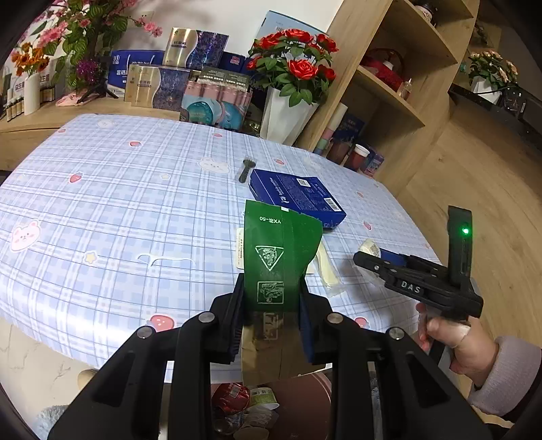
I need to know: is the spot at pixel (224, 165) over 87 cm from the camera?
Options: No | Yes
No

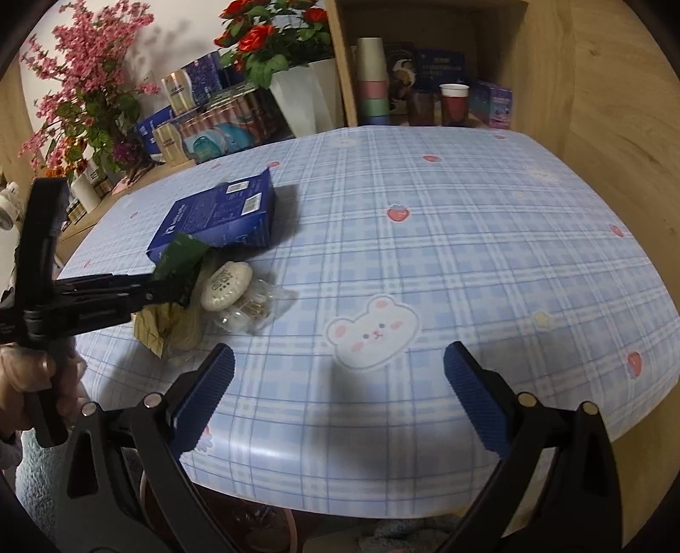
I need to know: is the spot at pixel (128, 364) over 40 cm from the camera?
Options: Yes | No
No

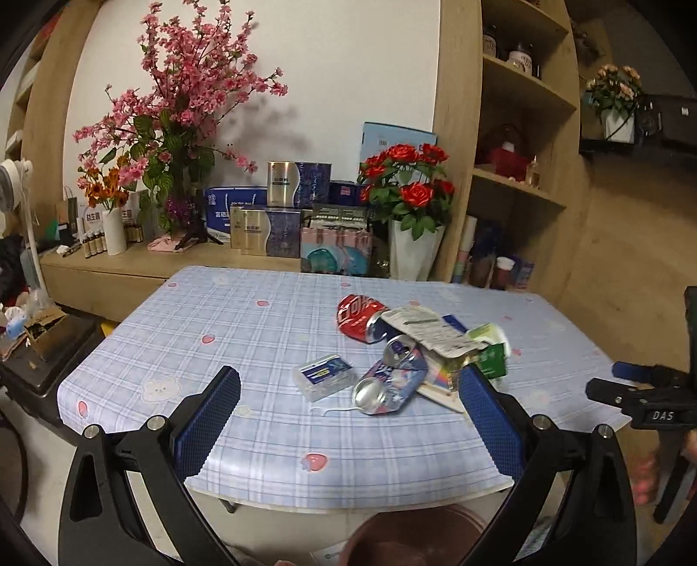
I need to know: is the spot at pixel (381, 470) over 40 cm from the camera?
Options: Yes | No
No

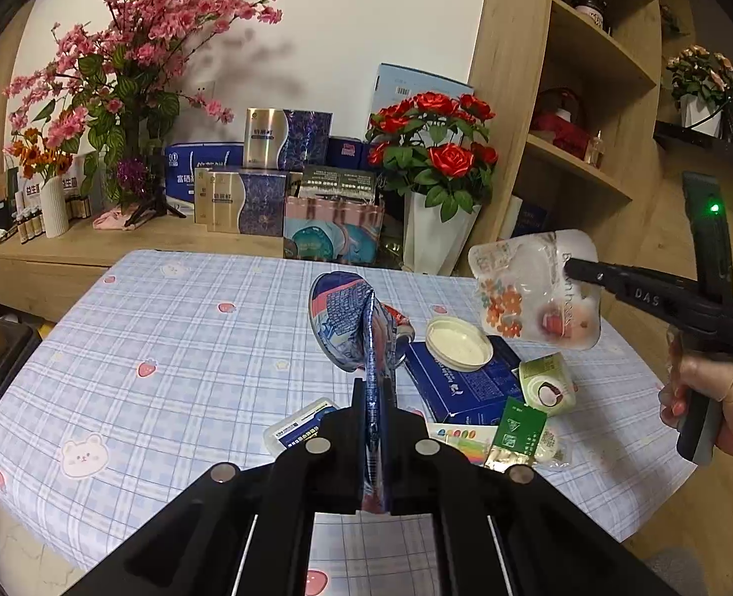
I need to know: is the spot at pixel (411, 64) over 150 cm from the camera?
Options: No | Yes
No

